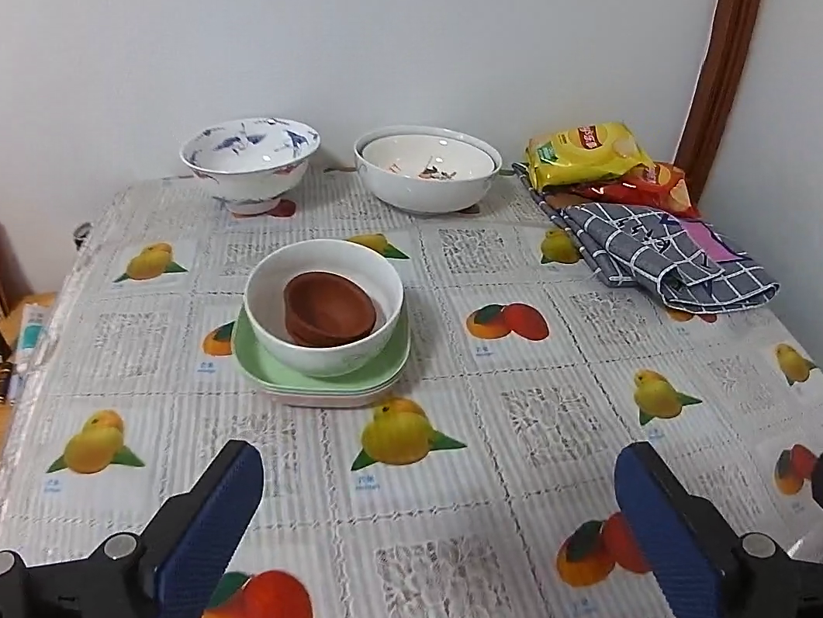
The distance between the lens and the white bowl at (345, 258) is 15.7 inches.
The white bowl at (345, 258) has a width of 4.8 inches.
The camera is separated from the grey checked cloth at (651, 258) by 19.2 inches.
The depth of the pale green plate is 14.6 inches.
